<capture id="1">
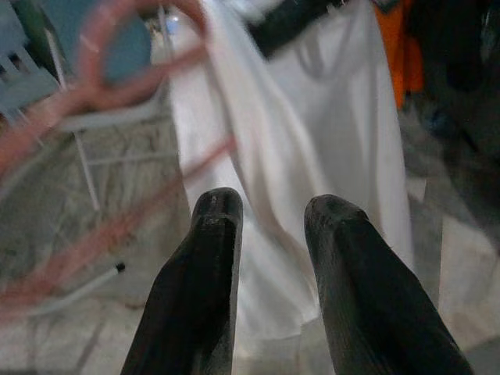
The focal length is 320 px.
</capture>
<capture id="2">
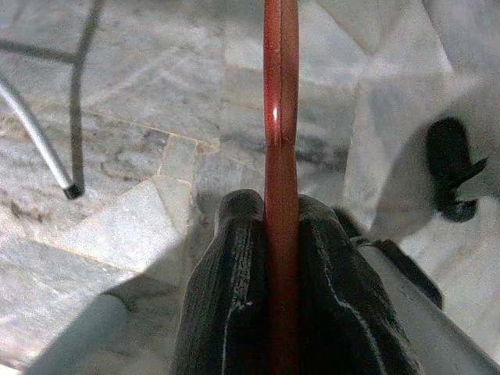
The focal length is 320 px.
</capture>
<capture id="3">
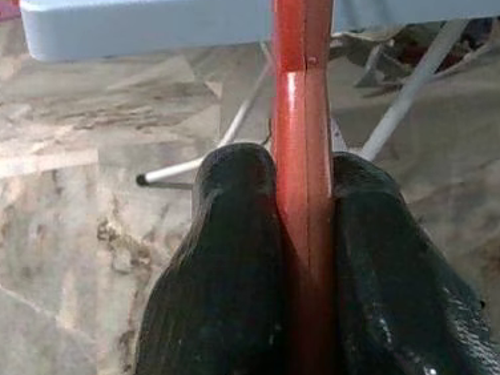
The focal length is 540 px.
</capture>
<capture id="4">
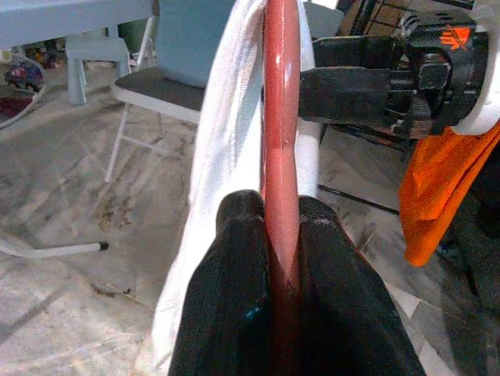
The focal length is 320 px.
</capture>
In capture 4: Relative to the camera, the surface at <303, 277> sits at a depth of 66 mm.
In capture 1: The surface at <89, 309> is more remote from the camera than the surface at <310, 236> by 827 mm.
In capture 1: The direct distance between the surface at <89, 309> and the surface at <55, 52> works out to 854 mm.
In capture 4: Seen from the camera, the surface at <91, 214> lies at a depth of 1050 mm.
